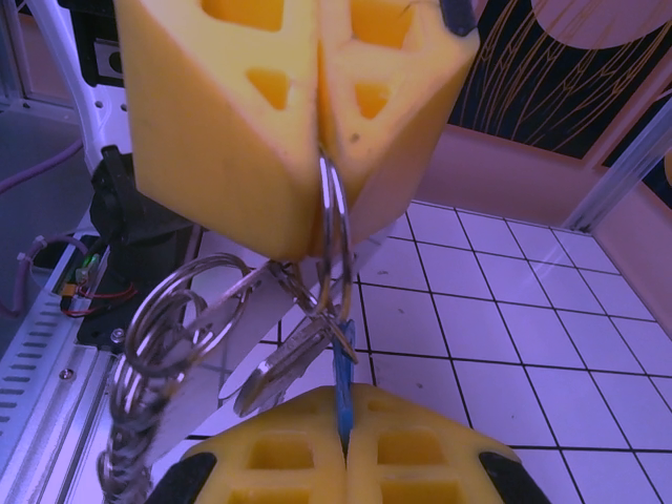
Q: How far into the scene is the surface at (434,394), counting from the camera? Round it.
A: ~44 cm
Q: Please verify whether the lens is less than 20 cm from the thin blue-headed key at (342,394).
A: yes
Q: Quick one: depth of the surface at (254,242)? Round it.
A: ~6 cm
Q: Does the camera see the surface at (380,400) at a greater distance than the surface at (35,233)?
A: no
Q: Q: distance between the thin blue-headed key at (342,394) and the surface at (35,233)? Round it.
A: ~49 cm
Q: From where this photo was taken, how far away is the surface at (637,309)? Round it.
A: ~66 cm
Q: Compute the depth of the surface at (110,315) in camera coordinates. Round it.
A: ~39 cm
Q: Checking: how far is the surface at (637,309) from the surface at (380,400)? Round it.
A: ~75 cm
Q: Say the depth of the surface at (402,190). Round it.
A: ~6 cm
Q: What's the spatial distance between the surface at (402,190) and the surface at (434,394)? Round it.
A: ~42 cm
